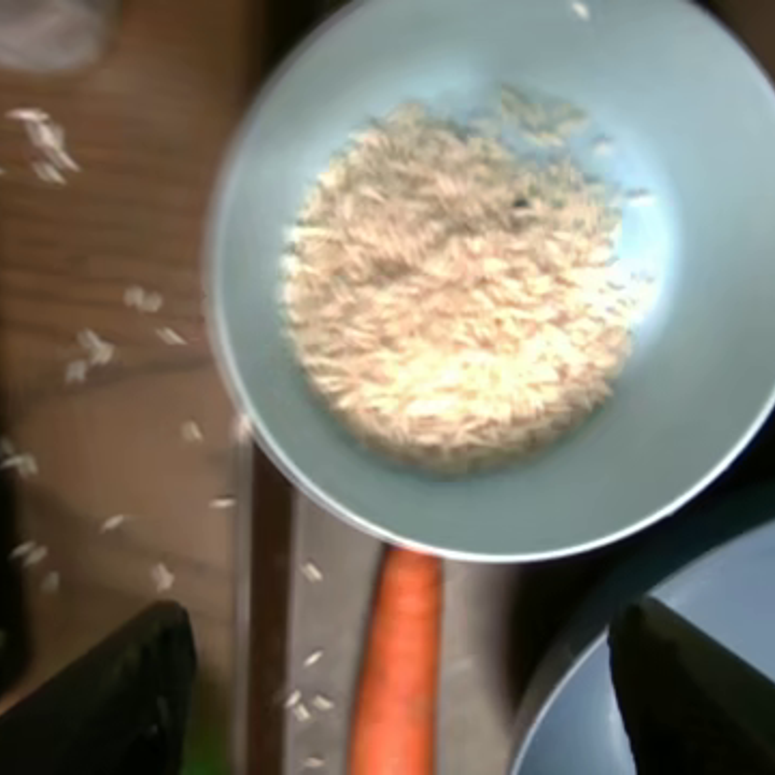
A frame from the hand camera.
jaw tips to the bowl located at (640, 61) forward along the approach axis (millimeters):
83
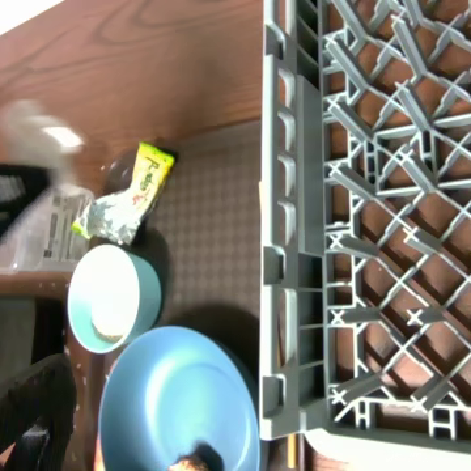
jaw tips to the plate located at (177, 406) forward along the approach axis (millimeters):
265
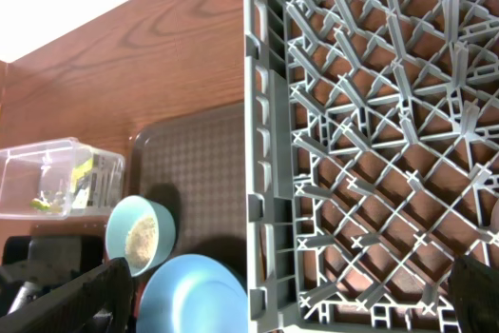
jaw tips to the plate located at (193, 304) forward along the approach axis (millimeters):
252
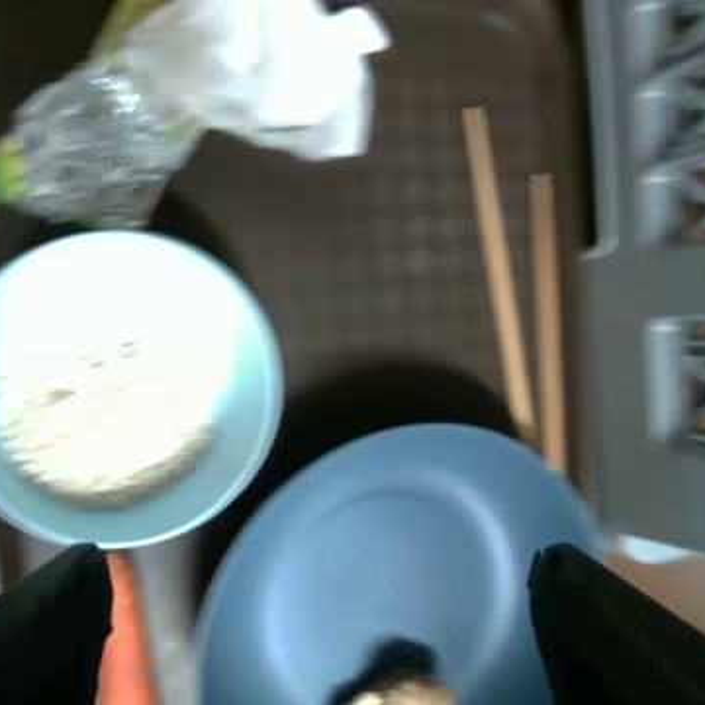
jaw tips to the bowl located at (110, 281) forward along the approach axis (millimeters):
167
